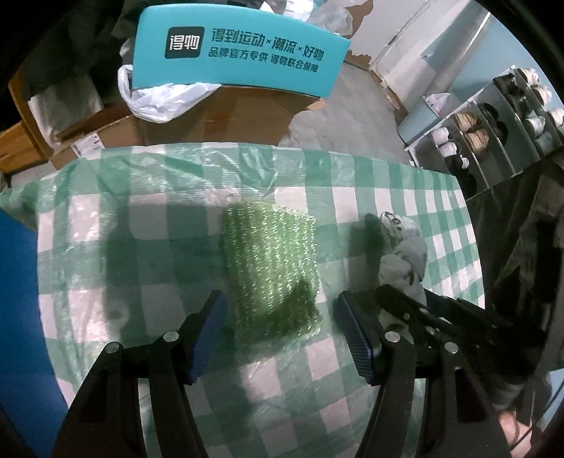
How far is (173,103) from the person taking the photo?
244mm

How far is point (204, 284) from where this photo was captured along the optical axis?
14.4 centimetres

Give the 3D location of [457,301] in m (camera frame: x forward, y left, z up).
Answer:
(0.142, -0.162, -0.058)

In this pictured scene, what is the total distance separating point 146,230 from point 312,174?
148 mm

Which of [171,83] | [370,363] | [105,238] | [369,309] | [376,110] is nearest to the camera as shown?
[370,363]

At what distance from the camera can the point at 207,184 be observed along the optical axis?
15.6cm

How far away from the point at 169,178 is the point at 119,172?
0.04m

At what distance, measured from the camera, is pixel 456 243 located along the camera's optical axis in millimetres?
281

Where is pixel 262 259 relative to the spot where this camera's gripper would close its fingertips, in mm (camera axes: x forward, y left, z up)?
(22, 13, 20)

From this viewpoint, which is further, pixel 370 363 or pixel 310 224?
pixel 310 224

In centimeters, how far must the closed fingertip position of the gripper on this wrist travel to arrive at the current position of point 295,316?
3.3

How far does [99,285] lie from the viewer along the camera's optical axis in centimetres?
10.5

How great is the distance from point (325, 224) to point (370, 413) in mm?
213

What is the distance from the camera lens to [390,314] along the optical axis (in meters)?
0.15

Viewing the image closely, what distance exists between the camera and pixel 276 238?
0.527 ft

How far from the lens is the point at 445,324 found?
0.10m

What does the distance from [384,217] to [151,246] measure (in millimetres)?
203

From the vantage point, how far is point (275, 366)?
150 mm

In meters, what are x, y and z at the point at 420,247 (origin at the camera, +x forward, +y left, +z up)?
(0.158, -0.120, -0.008)

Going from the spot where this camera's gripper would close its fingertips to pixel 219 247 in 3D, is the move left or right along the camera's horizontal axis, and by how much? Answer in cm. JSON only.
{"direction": "left", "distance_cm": 4.5}

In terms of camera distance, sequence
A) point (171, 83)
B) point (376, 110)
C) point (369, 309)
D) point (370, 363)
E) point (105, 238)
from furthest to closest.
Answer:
point (376, 110)
point (171, 83)
point (369, 309)
point (105, 238)
point (370, 363)

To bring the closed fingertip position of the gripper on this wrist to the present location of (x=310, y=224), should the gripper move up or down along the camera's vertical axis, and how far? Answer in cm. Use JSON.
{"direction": "up", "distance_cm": 4.6}

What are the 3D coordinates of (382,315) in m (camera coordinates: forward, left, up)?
(0.154, -0.083, -0.064)

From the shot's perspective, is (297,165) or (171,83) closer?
(297,165)

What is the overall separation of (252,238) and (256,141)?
400 mm

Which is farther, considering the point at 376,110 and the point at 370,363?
the point at 376,110

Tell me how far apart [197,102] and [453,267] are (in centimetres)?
48.4
